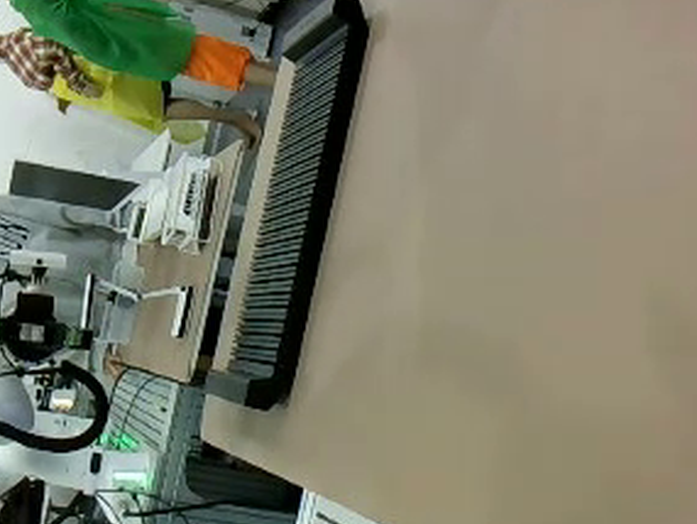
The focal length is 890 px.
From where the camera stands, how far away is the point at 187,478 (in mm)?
2160

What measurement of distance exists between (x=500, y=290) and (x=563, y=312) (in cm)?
8.0

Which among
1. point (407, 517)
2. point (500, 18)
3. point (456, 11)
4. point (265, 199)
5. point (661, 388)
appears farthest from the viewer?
point (265, 199)

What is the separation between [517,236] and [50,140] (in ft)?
16.307

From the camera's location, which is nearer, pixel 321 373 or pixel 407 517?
pixel 407 517

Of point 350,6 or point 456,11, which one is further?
point 350,6

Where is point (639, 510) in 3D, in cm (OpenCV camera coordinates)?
(15.7, 13.0, 44.1)

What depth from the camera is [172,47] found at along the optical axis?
3896 millimetres

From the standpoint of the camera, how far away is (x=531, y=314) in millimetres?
580

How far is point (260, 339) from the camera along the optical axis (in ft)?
3.286

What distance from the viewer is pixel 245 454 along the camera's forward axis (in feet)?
3.362

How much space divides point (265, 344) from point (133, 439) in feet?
5.199

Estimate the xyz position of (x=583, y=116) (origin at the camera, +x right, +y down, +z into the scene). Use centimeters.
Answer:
(15.9, -10.0, 57.9)

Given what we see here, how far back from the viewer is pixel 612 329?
501mm

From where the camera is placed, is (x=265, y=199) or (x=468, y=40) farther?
(x=265, y=199)

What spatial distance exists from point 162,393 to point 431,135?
1.639m

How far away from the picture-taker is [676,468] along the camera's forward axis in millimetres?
424

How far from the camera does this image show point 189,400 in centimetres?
212.0

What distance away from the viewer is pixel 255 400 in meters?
0.917

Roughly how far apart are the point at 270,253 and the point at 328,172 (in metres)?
0.144

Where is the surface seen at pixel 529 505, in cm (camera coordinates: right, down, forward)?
(11.4, 15.0, 52.8)

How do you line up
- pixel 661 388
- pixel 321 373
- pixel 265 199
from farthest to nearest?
pixel 265 199
pixel 321 373
pixel 661 388

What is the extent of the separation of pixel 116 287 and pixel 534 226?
104.96 inches
